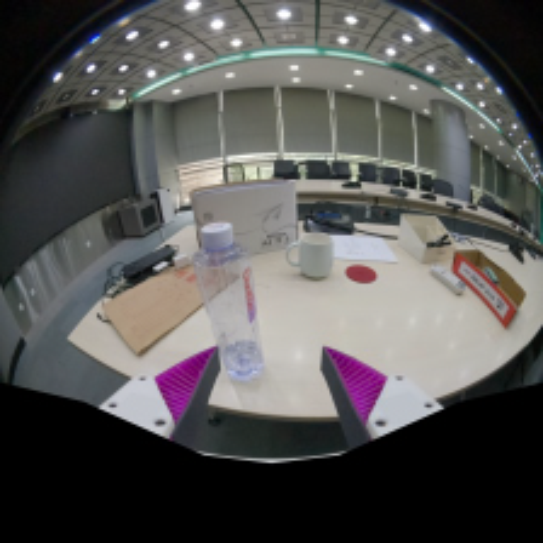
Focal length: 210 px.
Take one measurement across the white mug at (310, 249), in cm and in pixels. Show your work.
Physical size ≈ 11.6 cm
Endpoints: (310, 233), (310, 277)
Size in the image = 277 − 233 = 44 px
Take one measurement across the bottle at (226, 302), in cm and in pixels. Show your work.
Physical size ≈ 5.3 cm
Endpoints: (207, 308), (254, 295)
Size in the image = √((254 − 207)² + (308 − 295)²) = 49 px
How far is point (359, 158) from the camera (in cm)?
468.1
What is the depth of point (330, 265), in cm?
52.2
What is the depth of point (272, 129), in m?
4.292
